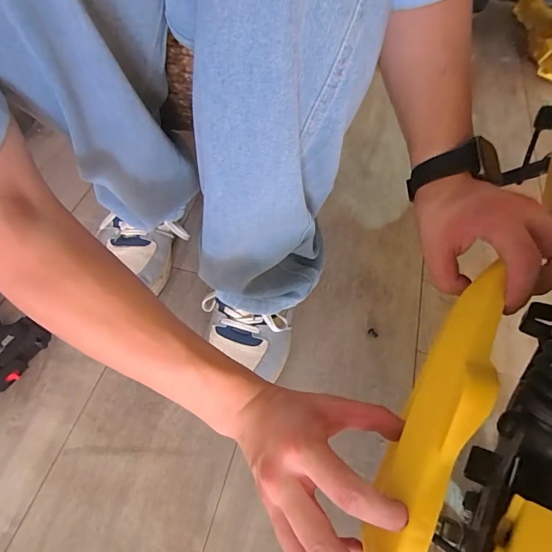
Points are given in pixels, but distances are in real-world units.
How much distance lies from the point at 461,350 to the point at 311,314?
0.292 m

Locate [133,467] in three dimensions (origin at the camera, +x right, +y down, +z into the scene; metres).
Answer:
(-0.168, 0.227, 0.399)

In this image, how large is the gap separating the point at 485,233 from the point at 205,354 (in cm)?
23.2

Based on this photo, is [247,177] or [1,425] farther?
[1,425]

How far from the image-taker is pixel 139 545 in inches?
13.83

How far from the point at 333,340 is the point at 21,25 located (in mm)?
455

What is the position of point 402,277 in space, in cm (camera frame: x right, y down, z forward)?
(19.5, 0.8, 61.2)

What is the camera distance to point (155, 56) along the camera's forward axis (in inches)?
12.71

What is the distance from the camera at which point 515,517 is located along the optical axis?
216 mm

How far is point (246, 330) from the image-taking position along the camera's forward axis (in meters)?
0.449

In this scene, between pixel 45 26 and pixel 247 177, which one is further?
pixel 247 177

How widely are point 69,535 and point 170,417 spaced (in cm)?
16.1

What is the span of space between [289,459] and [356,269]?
1.374ft

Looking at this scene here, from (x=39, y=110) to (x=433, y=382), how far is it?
35.7 centimetres

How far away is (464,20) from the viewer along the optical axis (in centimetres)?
35.2

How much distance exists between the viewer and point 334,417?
270 millimetres

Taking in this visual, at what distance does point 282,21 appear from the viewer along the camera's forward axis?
8.45 inches

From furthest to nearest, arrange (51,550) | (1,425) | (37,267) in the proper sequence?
1. (1,425)
2. (51,550)
3. (37,267)

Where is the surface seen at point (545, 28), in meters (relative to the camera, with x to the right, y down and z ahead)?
(0.733, -0.665, 1.189)

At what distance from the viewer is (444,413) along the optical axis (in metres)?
0.242

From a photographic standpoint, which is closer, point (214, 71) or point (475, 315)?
point (214, 71)

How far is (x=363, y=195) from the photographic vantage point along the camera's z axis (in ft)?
2.379

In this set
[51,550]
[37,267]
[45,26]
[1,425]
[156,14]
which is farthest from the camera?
[1,425]
